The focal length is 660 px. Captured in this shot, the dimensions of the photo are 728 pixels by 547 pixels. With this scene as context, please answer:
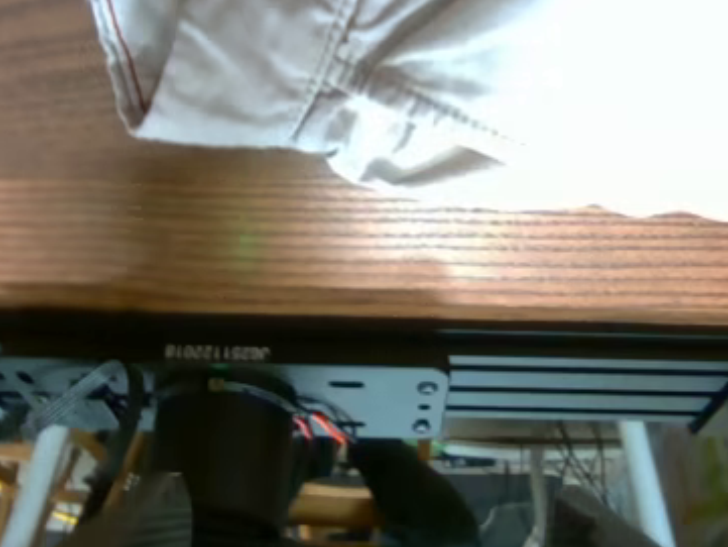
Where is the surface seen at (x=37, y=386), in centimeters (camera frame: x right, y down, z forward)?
(-15.4, 5.3, 30.9)

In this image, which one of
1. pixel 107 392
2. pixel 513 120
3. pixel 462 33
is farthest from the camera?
pixel 107 392

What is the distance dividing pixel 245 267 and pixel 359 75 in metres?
0.107

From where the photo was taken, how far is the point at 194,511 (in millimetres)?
248

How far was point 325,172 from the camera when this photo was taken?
0.746ft

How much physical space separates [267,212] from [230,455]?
0.323 feet

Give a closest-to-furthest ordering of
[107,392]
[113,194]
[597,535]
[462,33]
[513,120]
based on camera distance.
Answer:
[597,535], [462,33], [513,120], [113,194], [107,392]

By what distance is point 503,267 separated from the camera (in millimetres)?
264

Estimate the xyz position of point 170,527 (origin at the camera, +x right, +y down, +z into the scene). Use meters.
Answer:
(-0.026, 0.034, 0.089)

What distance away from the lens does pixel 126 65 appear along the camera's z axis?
0.197m

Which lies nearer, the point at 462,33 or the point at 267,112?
the point at 462,33

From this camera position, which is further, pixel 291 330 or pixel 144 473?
pixel 291 330

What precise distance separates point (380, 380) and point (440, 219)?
0.083 metres

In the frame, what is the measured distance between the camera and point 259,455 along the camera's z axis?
0.902 ft

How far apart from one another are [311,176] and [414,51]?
0.200 ft

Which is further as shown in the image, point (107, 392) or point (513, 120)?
point (107, 392)

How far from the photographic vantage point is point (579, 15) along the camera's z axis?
0.576 feet

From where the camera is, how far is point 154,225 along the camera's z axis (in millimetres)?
255

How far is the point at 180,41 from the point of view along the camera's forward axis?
189mm

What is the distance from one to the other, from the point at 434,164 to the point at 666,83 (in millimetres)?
75

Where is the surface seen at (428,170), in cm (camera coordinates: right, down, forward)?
(2.2, -3.5, 22.3)

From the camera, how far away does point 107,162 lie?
22.9 centimetres

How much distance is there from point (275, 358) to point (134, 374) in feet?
0.204
